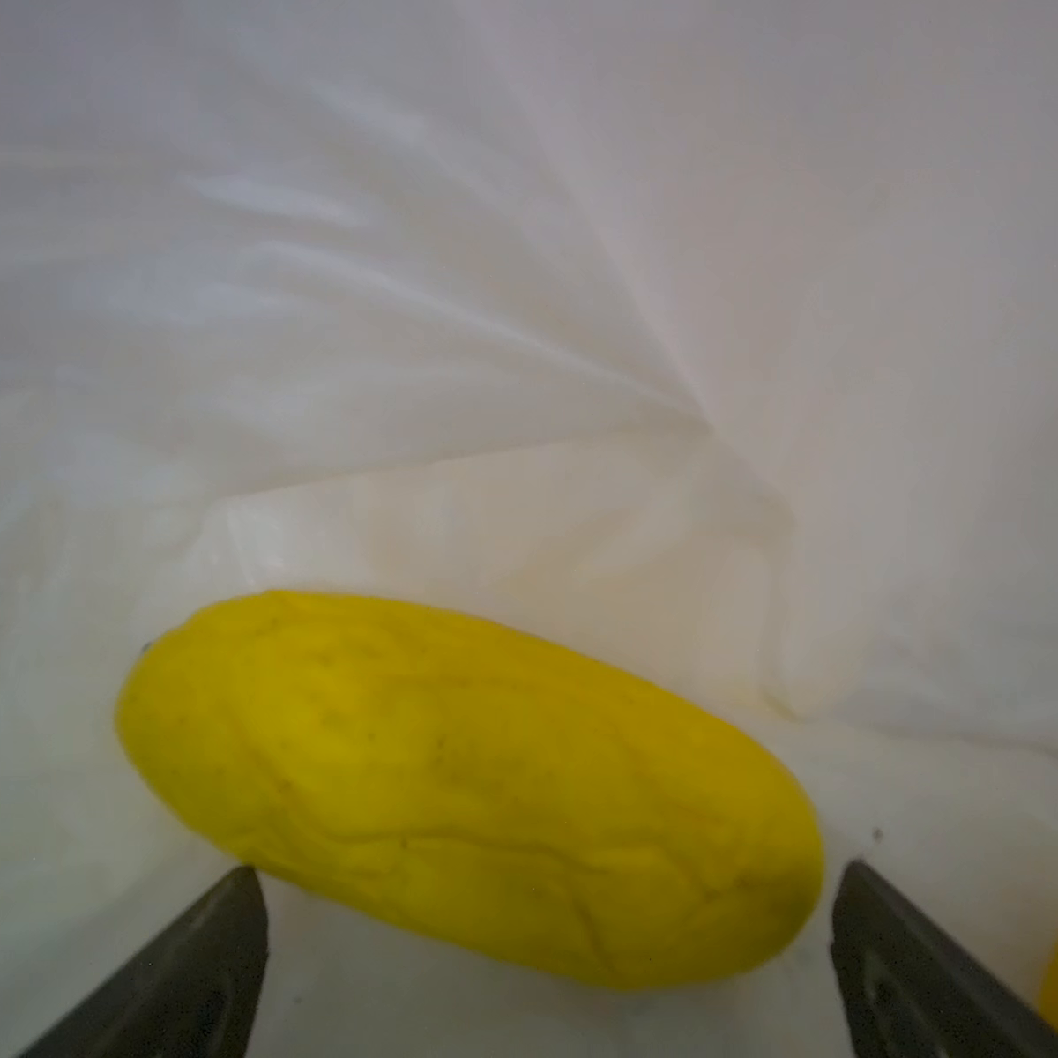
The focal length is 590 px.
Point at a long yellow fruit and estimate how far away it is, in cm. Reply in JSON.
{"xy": [420, 762], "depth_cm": 10.9}
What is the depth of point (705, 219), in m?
0.22
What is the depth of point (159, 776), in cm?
11.9
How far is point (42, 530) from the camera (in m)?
0.17
